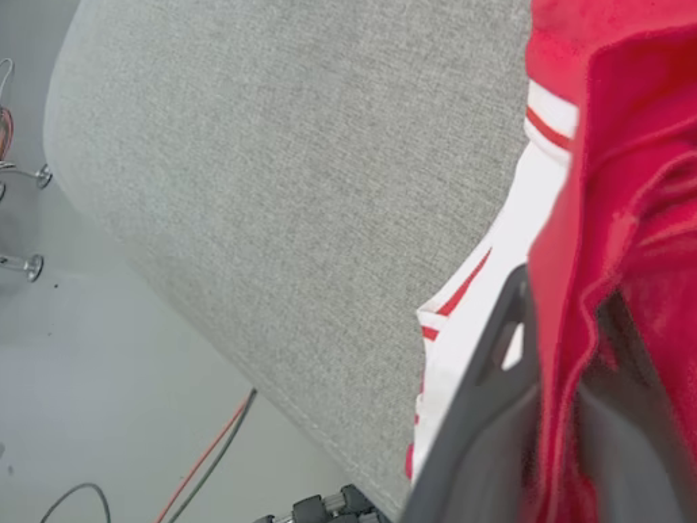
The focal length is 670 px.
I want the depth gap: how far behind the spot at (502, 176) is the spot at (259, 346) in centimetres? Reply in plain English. Measured from the camera, the spot at (259, 346) sits behind the spot at (502, 176) by 9.4 centimeters.
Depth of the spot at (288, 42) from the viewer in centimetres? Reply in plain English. Looking through the camera, the spot at (288, 42) is about 28.8 centimeters away.
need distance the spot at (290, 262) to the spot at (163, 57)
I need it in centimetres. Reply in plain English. As the crow flies, the spot at (290, 262) to the spot at (163, 57) is 16.0 centimeters.
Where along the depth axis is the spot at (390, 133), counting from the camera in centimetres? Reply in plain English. From the lens, the spot at (390, 133) is about 23.4 centimeters away.
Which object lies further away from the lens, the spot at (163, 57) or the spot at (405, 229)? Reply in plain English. Between the spot at (163, 57) and the spot at (405, 229), the object deeper in the scene is the spot at (163, 57).
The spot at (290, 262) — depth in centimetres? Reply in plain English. The distance between the lens and the spot at (290, 262) is 27.3 centimeters.
